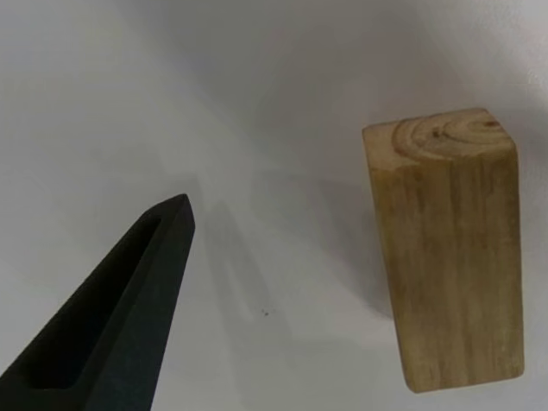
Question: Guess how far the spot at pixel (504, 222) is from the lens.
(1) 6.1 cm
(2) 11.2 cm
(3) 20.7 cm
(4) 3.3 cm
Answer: 2

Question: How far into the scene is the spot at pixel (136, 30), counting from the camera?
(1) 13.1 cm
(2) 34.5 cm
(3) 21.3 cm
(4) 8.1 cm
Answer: 1

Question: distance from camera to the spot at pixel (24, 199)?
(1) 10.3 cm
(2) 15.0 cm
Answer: 2

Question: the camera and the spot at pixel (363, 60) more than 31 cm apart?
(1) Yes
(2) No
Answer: 2

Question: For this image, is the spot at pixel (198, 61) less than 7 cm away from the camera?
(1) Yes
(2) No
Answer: 2

